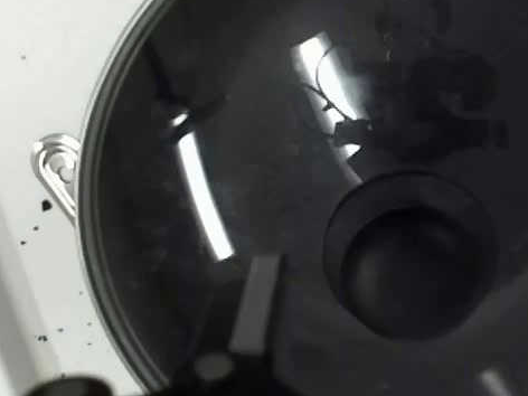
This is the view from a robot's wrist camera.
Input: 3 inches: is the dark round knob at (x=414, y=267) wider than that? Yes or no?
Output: No
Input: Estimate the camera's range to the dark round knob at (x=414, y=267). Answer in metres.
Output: 0.251 metres
